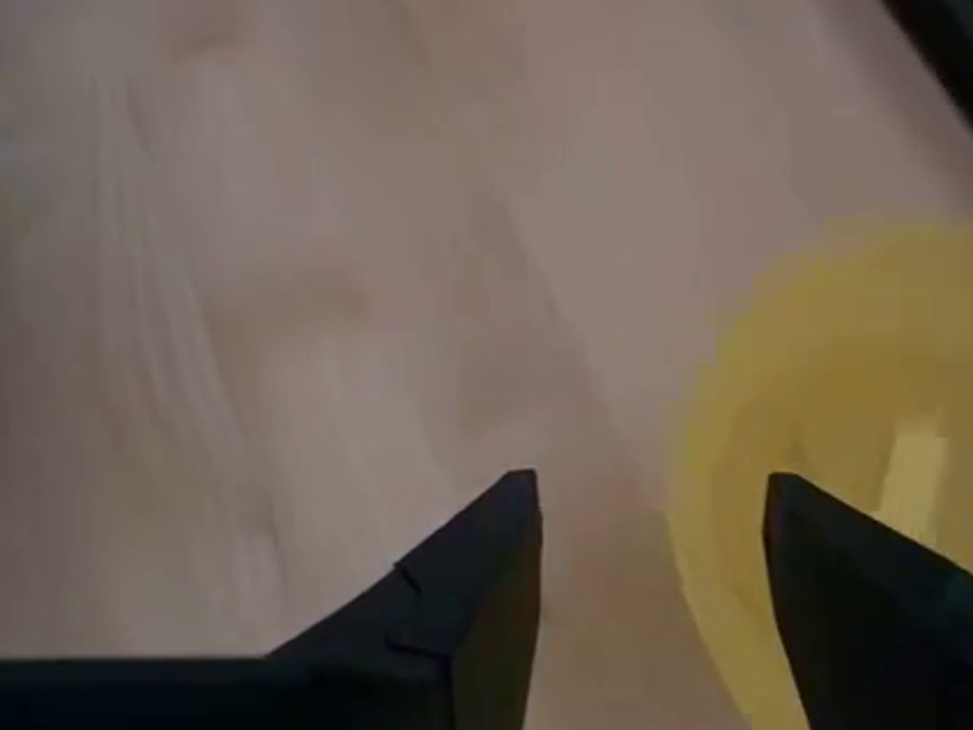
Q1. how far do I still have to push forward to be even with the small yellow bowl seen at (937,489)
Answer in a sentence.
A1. Counting only the direction the gripper points, the small yellow bowl seen at (937,489) is ahead of the jaw tips by 0.063 meters.

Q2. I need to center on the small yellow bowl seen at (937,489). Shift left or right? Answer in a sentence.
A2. Relative to the gripper, the small yellow bowl seen at (937,489) is on the right.

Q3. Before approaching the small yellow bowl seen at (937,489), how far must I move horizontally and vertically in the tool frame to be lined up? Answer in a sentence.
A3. To line the gripper up with the small yellow bowl seen at (937,489) in its own frame, it should move 0.077 meters to the right and 0.033 meters down.

